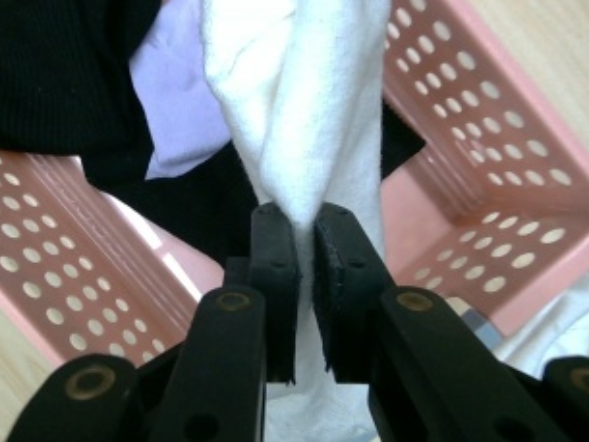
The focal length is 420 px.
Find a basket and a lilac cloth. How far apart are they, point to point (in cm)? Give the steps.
Basket: at (503, 201), depth ≈ 21.4 cm
Lilac cloth: at (184, 116), depth ≈ 22.2 cm
Difference in the image plane ≈ 17.1 cm
Depth difference = 22.2 − 21.4 = 0.8 cm
Total distance = √(difference in the image plane² + depth difference²) = √(17.1² + 0.8²) = 17.1 cm
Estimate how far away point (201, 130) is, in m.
0.222
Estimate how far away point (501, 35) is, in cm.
22.6
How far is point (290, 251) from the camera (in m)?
0.085
